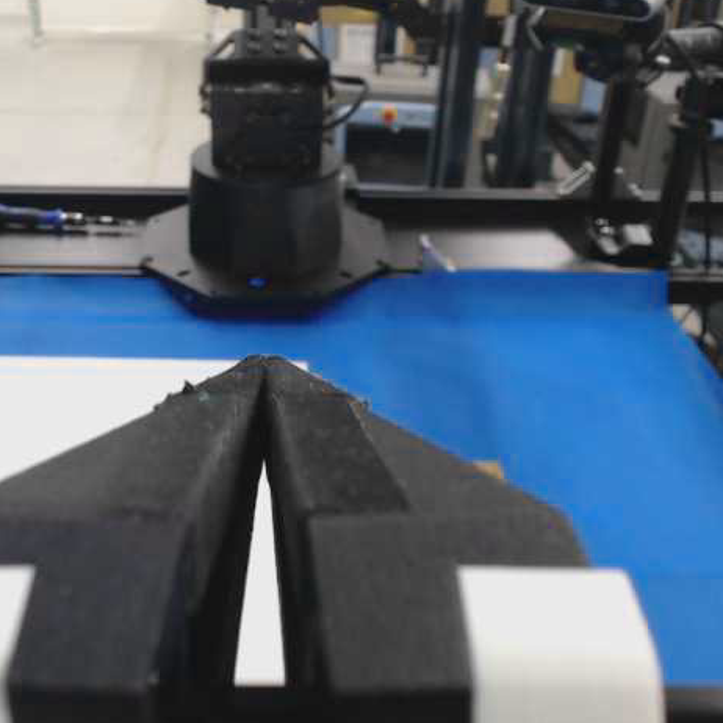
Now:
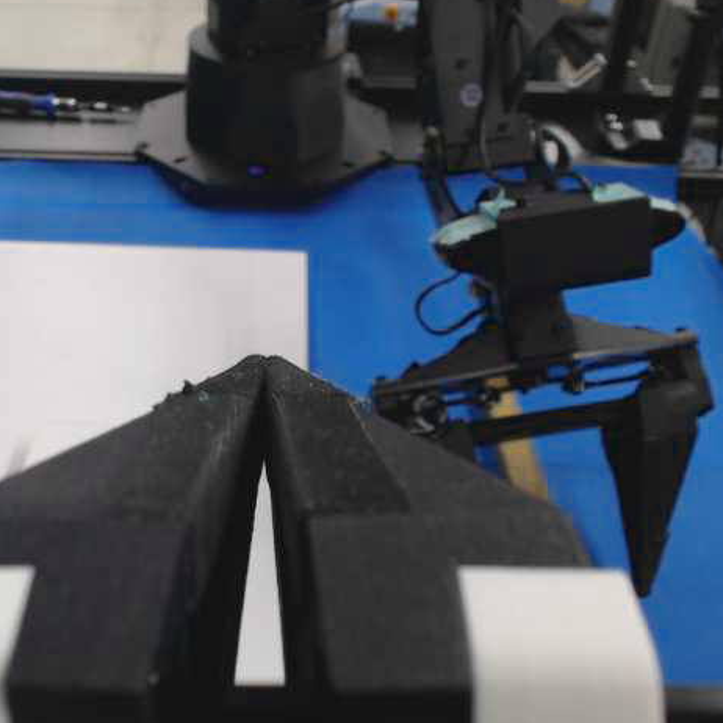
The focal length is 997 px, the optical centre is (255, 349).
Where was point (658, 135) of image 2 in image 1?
[647, 240]
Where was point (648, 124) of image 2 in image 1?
[638, 228]
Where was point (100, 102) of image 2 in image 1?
[106, 216]
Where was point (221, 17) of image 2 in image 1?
[220, 136]
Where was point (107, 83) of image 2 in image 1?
[112, 198]
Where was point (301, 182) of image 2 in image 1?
[301, 293]
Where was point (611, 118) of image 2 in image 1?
[601, 222]
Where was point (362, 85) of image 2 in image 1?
[359, 195]
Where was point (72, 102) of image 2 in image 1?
[79, 216]
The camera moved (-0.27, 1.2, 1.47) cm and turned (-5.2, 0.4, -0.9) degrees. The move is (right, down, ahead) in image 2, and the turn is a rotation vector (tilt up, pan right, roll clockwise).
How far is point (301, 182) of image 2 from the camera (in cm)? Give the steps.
Same point in image 1: (301, 293)
Lens distortion: small
Corrected for the turn = (301, 293) rotated by (5.2, -0.4, 0.9) degrees = (296, 202)
Parallax in y = 202 − 182 = 20 px
Pixels from centre = 202 − 349 = -147 px
Depth = (focal length × move down − pixels from centre × move ahead) / parallax = (997 × 1.2 − (-147) × 1.47) / 20 = (1196.4 − (-216.09)) / 20 = 1412.49 / 20 = 70.6 cm
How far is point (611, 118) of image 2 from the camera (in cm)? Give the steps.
Same point in image 1: (601, 222)
Lens distortion: small
Corrected for the turn = (601, 222) rotated by (5.2, -0.4, 0.9) degrees = (601, 135)
Parallax in y = 135 − 118 = 17 px
Pixels from centre = 135 − 349 = -214 px
Depth = (focal length × move down − pixels from centre × move ahead) / parallax = (997 × 1.2 − (-214) × 1.47) / 17 = (1196.4 − (-314.58)) / 17 = 1510.98 / 17 = 88.9 cm
